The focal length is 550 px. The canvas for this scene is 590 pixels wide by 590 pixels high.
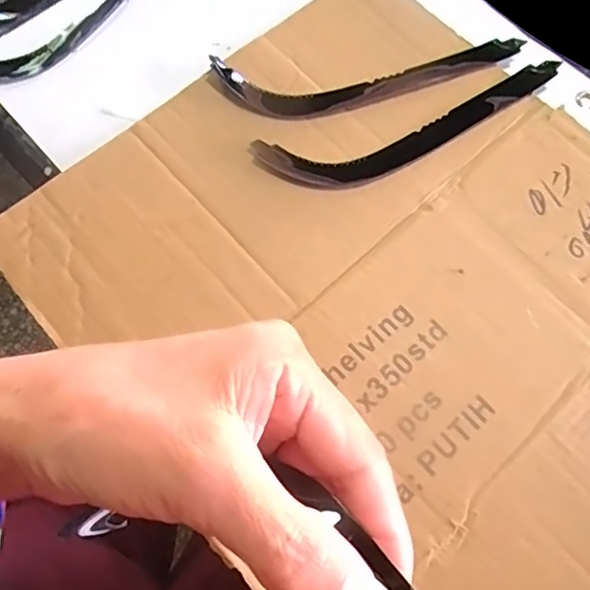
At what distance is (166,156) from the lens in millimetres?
356

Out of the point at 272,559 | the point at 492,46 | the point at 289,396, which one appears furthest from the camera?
the point at 492,46

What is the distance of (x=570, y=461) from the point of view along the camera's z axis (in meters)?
0.295

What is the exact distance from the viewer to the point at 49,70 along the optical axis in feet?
1.253

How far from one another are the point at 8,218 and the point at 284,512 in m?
0.287

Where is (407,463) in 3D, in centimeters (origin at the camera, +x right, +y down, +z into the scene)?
(6.0, 9.0, 29.2)

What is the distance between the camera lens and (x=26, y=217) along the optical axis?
337 mm

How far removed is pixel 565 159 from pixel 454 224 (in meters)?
0.091

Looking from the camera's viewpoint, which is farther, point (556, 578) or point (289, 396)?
point (556, 578)

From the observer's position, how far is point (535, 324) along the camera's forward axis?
12.58 inches

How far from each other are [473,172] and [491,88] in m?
0.067

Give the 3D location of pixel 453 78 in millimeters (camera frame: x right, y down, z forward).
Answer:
(109, -150, 378)

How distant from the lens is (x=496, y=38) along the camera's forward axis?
0.390 metres

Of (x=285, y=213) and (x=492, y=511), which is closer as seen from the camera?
(x=492, y=511)

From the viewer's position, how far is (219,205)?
34.6cm

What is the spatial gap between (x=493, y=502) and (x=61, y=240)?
28.5 cm

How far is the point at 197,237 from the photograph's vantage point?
0.337 m

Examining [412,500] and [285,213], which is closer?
[412,500]

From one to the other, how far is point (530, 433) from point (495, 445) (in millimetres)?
21

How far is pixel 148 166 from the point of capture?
351 millimetres

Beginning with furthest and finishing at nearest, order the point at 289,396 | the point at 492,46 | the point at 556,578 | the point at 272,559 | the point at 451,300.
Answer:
the point at 492,46
the point at 451,300
the point at 556,578
the point at 289,396
the point at 272,559

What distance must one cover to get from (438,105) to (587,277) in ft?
0.482

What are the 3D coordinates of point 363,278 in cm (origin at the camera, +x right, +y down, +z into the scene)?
(4.1, -1.0, 32.8)
